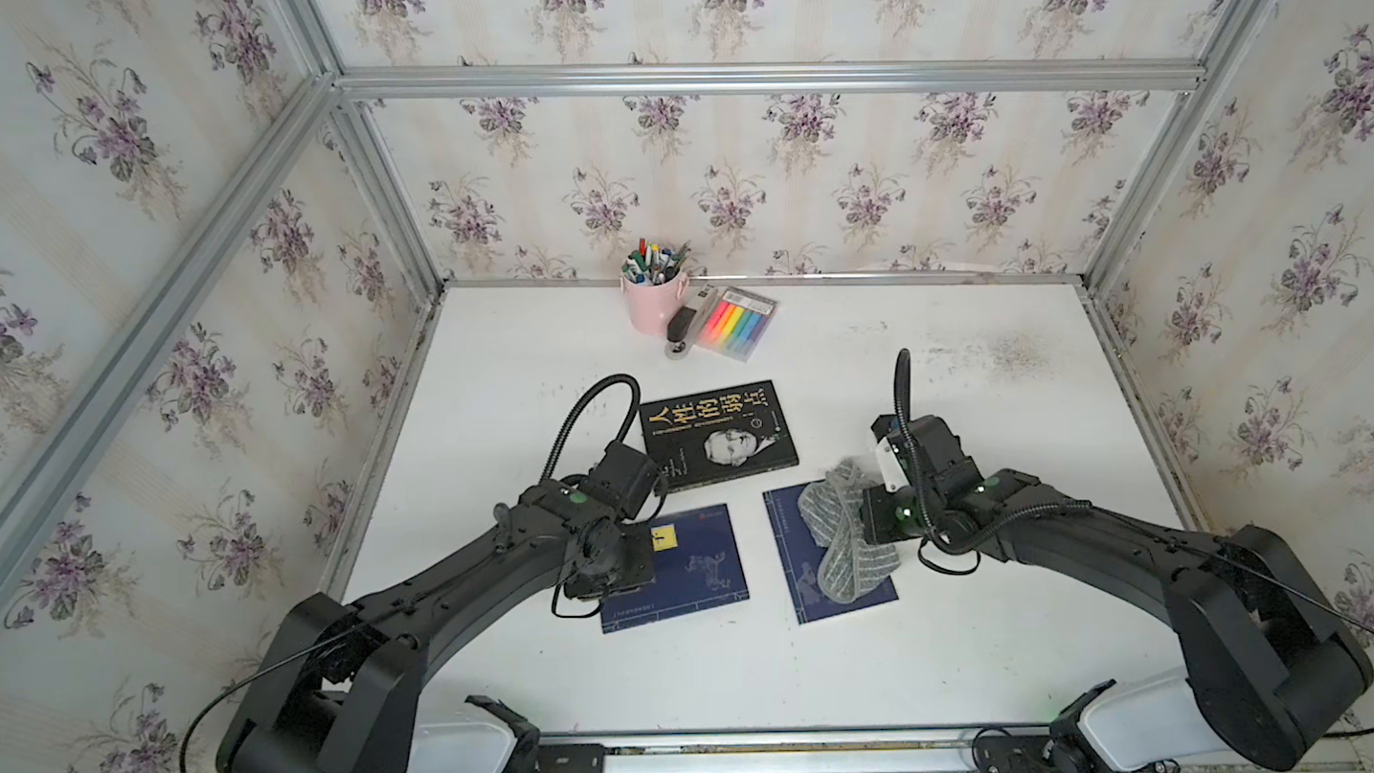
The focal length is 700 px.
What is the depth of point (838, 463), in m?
0.995
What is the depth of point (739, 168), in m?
1.127
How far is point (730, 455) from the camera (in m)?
0.999
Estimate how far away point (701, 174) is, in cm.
113.8
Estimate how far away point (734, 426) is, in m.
1.031
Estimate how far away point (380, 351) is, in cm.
112.5
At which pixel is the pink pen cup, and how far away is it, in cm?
(651, 306), 112.7 cm
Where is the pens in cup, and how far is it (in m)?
(648, 263), 1.128 m
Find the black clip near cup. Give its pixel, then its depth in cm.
(676, 346), 112.7 cm
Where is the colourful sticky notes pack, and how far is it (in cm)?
(735, 324), 116.5 cm
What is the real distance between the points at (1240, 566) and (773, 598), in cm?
53.8
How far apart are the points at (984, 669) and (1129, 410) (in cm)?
48.8
